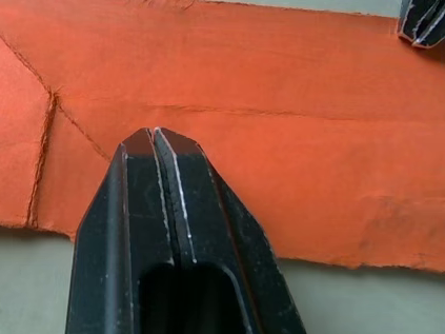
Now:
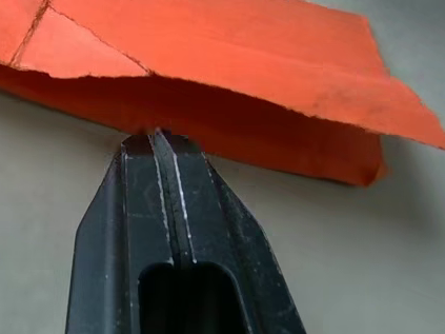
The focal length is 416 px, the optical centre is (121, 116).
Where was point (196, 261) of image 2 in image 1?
on the gripper
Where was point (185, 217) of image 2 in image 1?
on the gripper
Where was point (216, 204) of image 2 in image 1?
on the gripper
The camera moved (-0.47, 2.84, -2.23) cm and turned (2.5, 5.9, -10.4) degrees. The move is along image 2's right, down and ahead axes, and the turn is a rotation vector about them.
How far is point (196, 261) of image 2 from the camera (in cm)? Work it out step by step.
In image 1: it moves with the camera, so can't triangulate
Depth ~ 5.7 cm
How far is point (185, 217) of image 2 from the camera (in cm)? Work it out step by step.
In image 1: it moves with the camera, so can't triangulate
Depth ~ 6.2 cm
